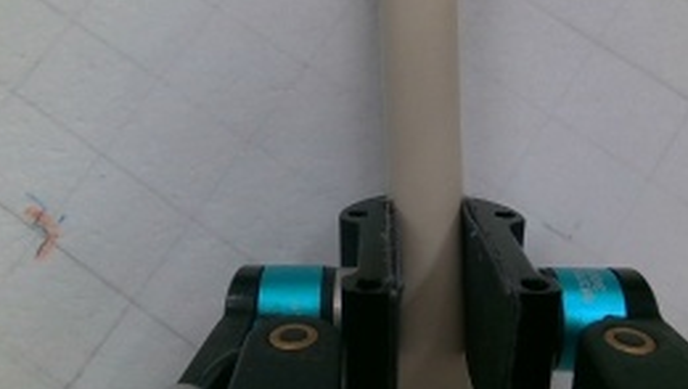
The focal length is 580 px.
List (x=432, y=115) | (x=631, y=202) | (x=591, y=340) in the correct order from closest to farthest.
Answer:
(x=591, y=340)
(x=432, y=115)
(x=631, y=202)

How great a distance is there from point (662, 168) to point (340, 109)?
0.07 metres

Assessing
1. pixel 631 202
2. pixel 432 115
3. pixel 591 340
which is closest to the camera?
pixel 591 340

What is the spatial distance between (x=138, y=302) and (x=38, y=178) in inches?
1.33

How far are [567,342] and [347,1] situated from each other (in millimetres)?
86

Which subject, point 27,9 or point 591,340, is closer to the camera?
point 591,340

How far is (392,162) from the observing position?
3.71 inches

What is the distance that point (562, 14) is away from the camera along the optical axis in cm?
12.4

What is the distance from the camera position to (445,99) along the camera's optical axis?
0.09 m

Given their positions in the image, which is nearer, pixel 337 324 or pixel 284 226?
pixel 337 324

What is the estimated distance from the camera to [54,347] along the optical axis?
0.11 metres

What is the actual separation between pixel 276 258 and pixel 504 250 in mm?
50

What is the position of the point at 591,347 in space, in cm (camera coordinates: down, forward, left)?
(1.8, 6.4, -2.9)

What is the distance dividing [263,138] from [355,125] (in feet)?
0.06

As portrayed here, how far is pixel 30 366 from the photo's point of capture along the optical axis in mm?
111

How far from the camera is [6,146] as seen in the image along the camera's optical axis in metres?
0.12

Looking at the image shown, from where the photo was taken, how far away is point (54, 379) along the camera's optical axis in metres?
0.11

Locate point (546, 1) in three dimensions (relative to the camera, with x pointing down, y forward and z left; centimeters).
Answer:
(-4.2, 12.4, -4.4)

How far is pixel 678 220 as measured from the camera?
0.11 meters

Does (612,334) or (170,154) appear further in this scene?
(170,154)

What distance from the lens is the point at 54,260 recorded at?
116 millimetres

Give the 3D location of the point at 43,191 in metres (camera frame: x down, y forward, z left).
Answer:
(0.000, 0.119, 0.061)
